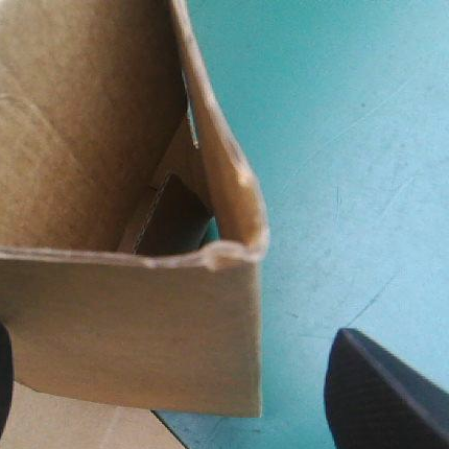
Work out how far left or right the brown cardboard box at 8,133 is from the claw. Report lengths in centimetres.

left 3.4

Along the approach direction, how far must the gripper still advance to reach the brown cardboard box at 8,133 (centimetres)? Leave out the unit.

0.8

